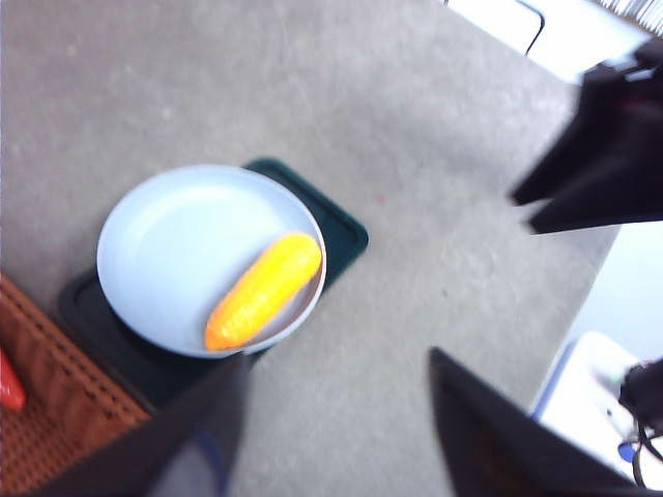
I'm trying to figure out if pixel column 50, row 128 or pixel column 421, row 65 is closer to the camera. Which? pixel column 50, row 128
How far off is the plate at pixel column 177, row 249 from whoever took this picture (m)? 0.457 m
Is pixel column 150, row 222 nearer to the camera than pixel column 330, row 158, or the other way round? pixel column 150, row 222
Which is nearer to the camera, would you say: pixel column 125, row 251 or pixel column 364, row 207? pixel column 125, row 251
